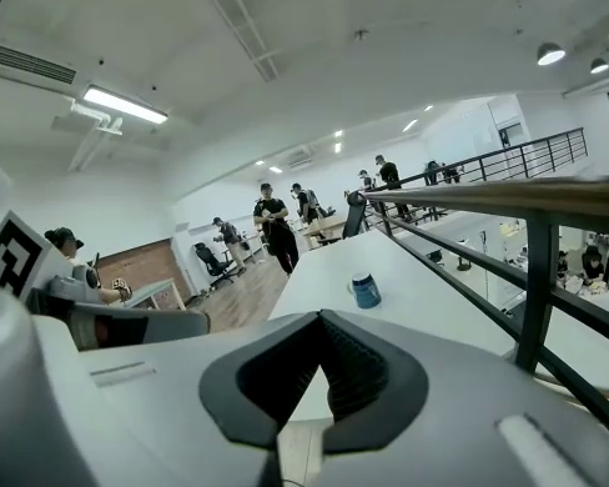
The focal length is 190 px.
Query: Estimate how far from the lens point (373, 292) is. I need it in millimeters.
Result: 472
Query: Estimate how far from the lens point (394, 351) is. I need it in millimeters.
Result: 65
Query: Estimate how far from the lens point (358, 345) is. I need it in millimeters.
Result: 76
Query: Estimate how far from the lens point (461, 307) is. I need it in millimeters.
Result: 319
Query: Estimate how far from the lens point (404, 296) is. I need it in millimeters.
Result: 451
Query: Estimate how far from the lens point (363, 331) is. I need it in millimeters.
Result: 84
